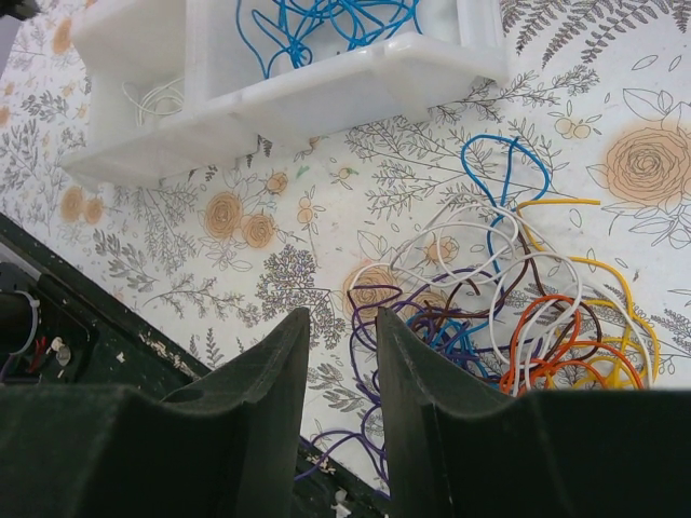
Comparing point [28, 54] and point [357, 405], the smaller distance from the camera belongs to point [357, 405].
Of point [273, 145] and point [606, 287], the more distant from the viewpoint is point [273, 145].
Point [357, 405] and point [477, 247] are 0.125 meters apart.
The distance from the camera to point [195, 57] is 0.269 meters.
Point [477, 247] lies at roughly 0.253 meters from the camera.
